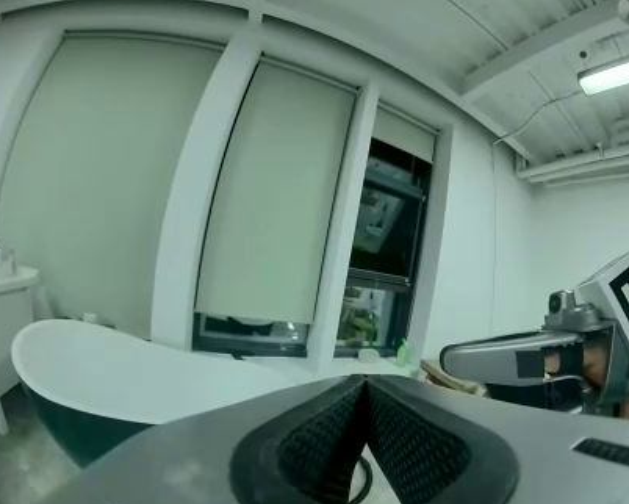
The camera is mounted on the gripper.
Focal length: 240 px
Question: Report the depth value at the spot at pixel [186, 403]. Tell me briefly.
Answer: Depth: 3.2 ft.

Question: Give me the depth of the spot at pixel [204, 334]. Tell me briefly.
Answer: Approximately 5.4 ft.

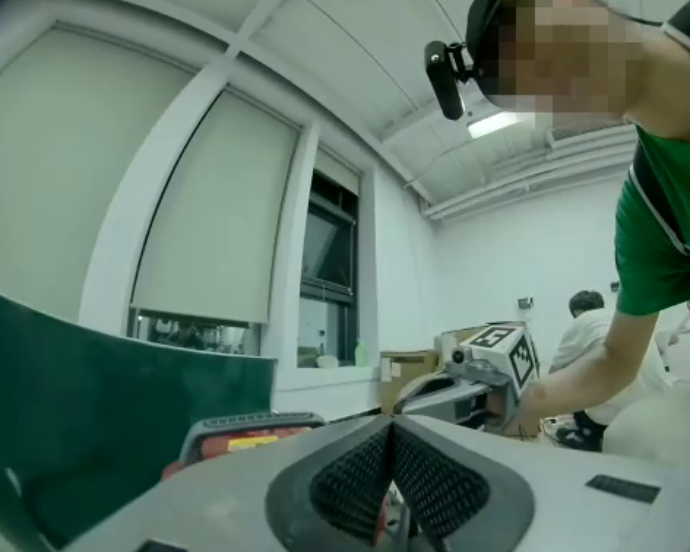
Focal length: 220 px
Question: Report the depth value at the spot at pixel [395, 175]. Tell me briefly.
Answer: Depth: 8.8 ft.

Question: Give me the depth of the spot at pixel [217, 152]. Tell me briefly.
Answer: Approximately 4.6 ft.

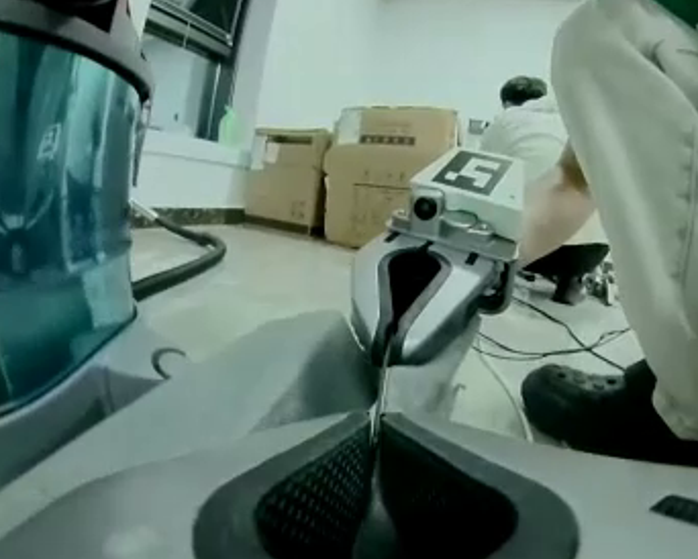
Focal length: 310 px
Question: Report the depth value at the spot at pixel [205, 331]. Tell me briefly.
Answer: Depth: 1.6 ft.

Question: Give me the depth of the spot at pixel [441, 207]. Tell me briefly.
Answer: Approximately 0.7 ft.

